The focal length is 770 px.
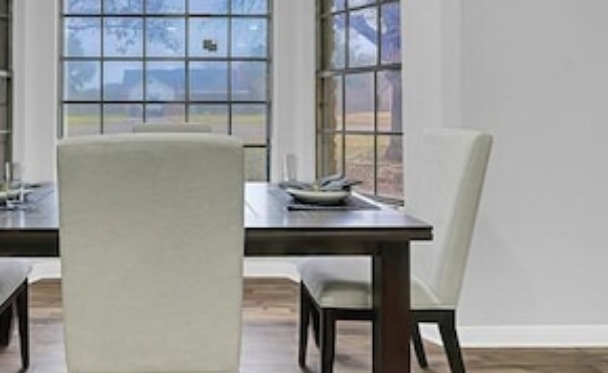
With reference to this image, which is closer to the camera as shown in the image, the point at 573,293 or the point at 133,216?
the point at 133,216

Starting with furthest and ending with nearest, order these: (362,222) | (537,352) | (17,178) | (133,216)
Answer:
(537,352) > (17,178) > (362,222) > (133,216)

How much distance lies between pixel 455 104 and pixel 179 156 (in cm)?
219

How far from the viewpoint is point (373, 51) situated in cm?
433

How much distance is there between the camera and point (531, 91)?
3.73m

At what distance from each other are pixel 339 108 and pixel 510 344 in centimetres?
168

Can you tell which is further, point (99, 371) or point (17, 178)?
point (17, 178)

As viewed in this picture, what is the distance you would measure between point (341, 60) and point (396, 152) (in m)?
0.76

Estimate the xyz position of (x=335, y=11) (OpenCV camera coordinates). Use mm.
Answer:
(176, -1046, 4640)

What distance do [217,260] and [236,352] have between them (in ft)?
0.79

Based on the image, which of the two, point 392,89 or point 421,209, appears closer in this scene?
point 421,209

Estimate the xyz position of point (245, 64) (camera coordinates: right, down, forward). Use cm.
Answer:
(-39, -80, 498)

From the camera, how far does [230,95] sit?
4.99 metres

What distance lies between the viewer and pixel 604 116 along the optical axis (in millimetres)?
3794

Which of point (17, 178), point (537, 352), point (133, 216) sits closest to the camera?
point (133, 216)

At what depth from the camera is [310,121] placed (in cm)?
484

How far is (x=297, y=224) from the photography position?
2.17 m

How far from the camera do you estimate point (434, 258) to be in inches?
106

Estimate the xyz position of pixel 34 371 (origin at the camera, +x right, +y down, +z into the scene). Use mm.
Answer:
(-1093, 755, 3003)

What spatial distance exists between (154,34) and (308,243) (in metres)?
3.12

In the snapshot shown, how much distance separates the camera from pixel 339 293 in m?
2.56

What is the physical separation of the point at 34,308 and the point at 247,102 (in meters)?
1.90

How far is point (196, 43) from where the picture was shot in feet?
16.2
